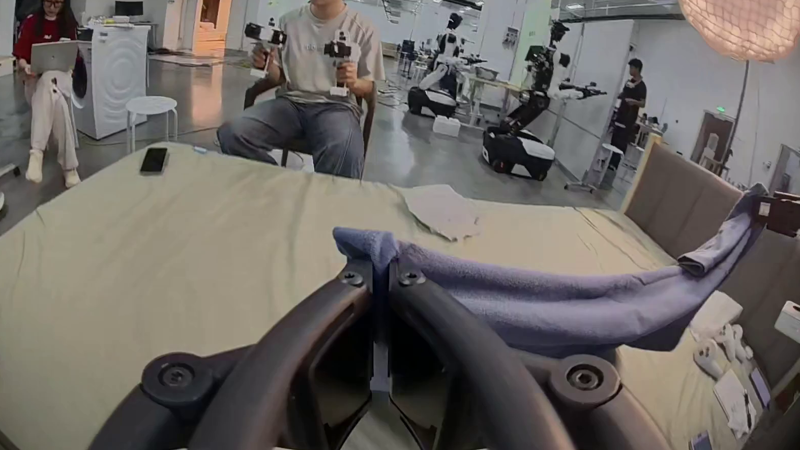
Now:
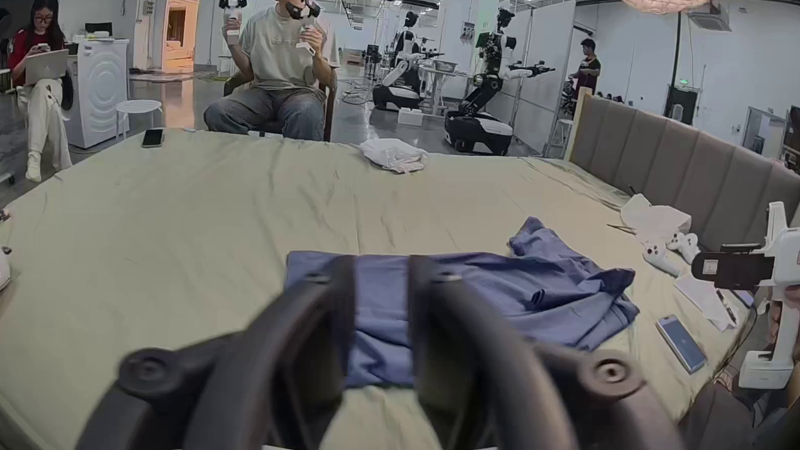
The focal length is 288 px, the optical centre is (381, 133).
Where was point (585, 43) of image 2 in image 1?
[633, 63]
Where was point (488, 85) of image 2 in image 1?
[534, 103]
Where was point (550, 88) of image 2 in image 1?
[597, 112]
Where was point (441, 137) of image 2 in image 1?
[478, 152]
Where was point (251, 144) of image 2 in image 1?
[271, 180]
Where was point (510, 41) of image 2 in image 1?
[564, 59]
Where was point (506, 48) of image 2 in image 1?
[559, 65]
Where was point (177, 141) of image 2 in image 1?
[182, 166]
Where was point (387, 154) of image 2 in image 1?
[436, 211]
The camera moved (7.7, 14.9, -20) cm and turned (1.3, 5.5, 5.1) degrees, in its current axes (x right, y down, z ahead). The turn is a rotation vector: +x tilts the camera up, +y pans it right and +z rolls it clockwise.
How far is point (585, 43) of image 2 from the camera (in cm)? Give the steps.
In image 1: (633, 63)
Lens distortion: too large to triangulate
Depth by eye ≈ 354.2 cm
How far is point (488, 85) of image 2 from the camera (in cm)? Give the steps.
In image 1: (534, 103)
Lens distortion: too large to triangulate
Depth by eye ≈ 276.6 cm
